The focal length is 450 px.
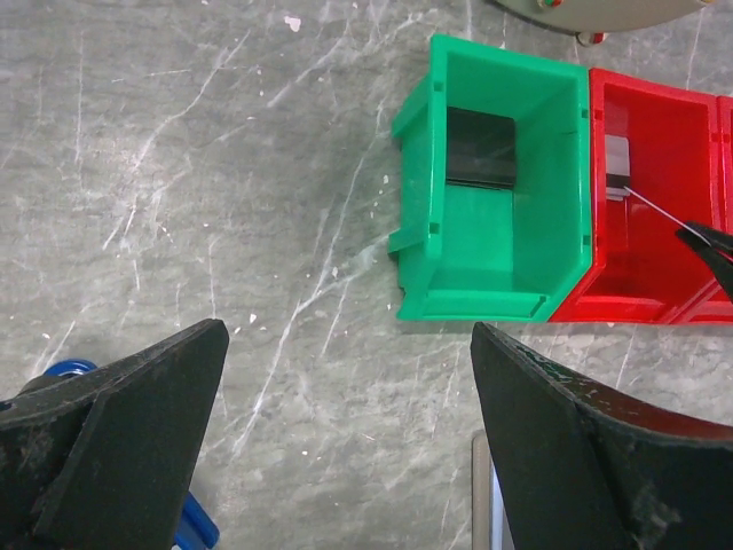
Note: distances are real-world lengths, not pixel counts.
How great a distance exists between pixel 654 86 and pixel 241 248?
32.4cm

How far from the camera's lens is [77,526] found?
7.6 centimetres

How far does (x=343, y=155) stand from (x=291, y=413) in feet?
0.632

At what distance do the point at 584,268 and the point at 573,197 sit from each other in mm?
49

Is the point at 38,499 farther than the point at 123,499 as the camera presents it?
No

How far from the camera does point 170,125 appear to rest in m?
0.306

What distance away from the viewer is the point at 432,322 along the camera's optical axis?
350 millimetres

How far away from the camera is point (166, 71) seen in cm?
30.8

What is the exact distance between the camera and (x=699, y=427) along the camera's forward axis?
0.221 feet

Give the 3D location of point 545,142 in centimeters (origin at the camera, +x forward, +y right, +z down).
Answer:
(33.4, 13.5, -10.1)

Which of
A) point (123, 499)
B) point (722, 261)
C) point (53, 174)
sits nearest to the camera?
point (123, 499)

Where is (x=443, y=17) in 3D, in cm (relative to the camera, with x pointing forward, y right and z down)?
(37.2, 6.5, -21.7)

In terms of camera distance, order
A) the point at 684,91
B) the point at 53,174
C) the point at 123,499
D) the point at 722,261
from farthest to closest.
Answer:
the point at 684,91 → the point at 53,174 → the point at 722,261 → the point at 123,499

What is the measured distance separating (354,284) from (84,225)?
7.26 inches

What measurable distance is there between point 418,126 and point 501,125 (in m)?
0.103

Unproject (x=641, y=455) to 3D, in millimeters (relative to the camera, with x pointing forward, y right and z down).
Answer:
(64, 40, 25)

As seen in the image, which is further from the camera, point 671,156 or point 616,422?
point 671,156

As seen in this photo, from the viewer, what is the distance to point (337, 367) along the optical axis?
1.072 feet

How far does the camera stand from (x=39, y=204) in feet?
0.924

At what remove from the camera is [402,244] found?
311mm

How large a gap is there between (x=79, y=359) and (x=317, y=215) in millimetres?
182

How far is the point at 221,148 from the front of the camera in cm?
31.5
